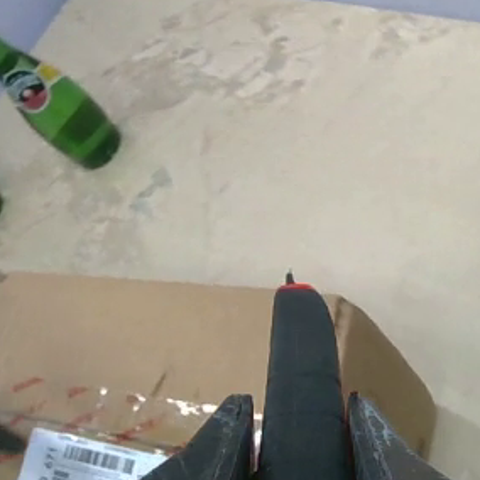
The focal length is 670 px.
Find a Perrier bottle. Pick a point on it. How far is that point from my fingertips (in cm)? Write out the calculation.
Where the fingertips would meet: at (301, 410), depth: about 14.9 cm
Perrier bottle: at (48, 98), depth: about 65.1 cm
Forward = object depth - fingertip depth = 65.1 - 14.9 = 50.2 cm
Right of the fingertips: about -25.4 cm
Down from the fingertips: about -24.6 cm
Straight-line distance = sqrt(forward^2 + right^2 + down^2) = sqrt(50.2^2 + (-25.4)^2 + (-24.6)^2) = 61.4 cm
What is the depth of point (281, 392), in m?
0.136
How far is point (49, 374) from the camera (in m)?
0.391
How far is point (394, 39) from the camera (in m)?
0.636
